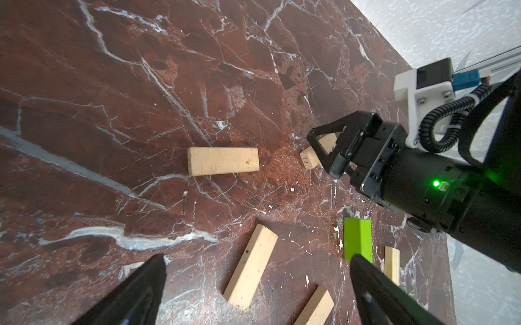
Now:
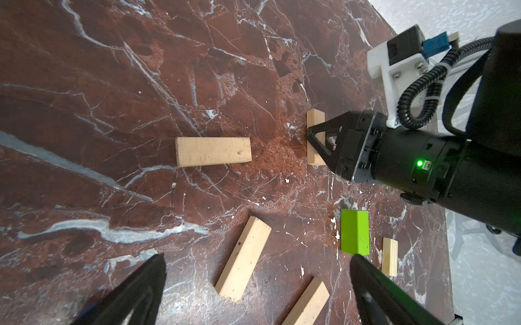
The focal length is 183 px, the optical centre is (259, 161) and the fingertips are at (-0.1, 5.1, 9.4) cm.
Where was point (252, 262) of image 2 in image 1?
[259, 270]
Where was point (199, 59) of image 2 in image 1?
[210, 73]
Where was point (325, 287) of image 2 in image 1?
[329, 296]
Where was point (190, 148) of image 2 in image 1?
[201, 157]
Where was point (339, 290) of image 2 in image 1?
[343, 299]
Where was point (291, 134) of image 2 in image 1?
[296, 144]
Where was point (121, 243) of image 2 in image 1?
[135, 250]
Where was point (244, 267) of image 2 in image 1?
[251, 275]
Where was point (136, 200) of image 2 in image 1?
[150, 208]
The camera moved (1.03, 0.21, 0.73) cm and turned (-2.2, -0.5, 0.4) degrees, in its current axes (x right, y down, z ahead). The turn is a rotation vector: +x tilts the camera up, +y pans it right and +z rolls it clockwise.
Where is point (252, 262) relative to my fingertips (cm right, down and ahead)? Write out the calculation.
In image 1: (259, 270)
Lens distortion: small
Corrected for the turn = (259, 270) rotated by (2.2, 0.5, -0.4) degrees = (261, 261)
Disparity in x = 261 - 252 = 9 px, too small to triangulate
Estimated depth ≈ 19.2 cm
Right of the camera ≈ -0.8 cm
Down from the camera ≈ 9.9 cm
Offset = (right, down, depth) - fingertips = (-0.8, 9.9, 19.2) - (-0.1, 5.1, 9.4) = (-0.7, 4.8, 9.8) cm
Would closing now pinch that exact spot? no
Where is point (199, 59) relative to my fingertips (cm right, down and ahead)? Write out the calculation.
In image 1: (210, 73)
Lens distortion: small
Corrected for the turn = (210, 73) rotated by (2.2, 0.5, -0.4) degrees = (210, 65)
Disparity in x = 210 - 199 = 11 px
Pixels from centre = 210 - 259 = -49 px
Depth = (focal length * move right - pixels from centre * move ahead) / disparity = (183 * 1.03 - (-49) * 0.73) / 11 = (188.49 - (-35.77)) / 11 = 224.26 / 11 = 20.4 cm
Right of the camera ≈ -6.6 cm
Down from the camera ≈ -10.7 cm
Offset = (right, down, depth) - fingertips = (-6.6, -10.7, 20.4) - (-0.1, 5.1, 9.4) = (-6.5, -15.8, 11.0) cm
Would closing now pinch that exact spot? no
